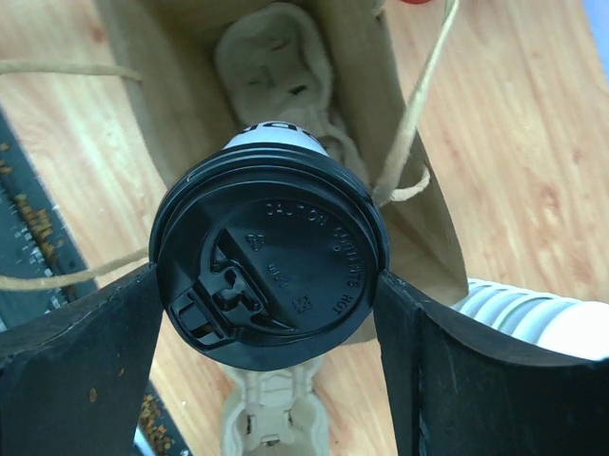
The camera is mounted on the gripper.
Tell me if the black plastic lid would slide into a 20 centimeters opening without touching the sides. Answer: Yes.
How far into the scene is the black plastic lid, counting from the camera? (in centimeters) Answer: 13.3
